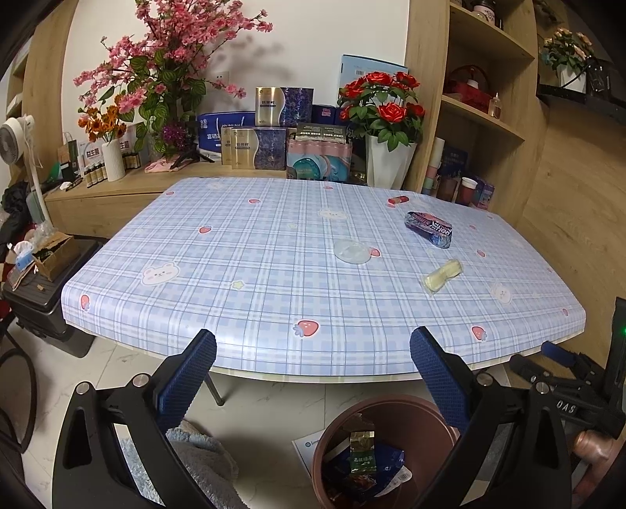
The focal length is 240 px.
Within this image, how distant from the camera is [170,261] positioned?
14.00 inches

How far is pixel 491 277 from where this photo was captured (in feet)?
1.327

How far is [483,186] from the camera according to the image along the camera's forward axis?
2.576 ft

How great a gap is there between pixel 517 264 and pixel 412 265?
367 mm

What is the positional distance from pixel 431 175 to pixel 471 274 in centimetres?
47.5

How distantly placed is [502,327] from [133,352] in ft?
3.506

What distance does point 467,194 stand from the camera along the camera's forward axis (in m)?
0.758

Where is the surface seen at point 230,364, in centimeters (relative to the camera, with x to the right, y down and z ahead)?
(-9.4, 12.1, 25.1)

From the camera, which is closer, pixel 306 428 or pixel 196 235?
pixel 196 235

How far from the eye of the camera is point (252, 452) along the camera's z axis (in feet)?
1.610

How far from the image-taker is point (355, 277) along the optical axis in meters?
0.368

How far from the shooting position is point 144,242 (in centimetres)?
39.2

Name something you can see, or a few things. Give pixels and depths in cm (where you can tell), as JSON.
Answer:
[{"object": "clear round lid", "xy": [352, 250]}, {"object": "pink blossom arrangement", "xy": [171, 58]}, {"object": "bench", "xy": [273, 250], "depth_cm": 40.6}, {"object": "small white fan", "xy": [15, 141]}]

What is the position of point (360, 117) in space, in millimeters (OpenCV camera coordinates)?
(140, -410, 595)

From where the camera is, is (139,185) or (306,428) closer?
(306,428)

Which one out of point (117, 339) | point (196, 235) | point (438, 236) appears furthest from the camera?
point (438, 236)

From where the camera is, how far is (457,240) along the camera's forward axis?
509 mm

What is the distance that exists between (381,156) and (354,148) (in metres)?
0.232
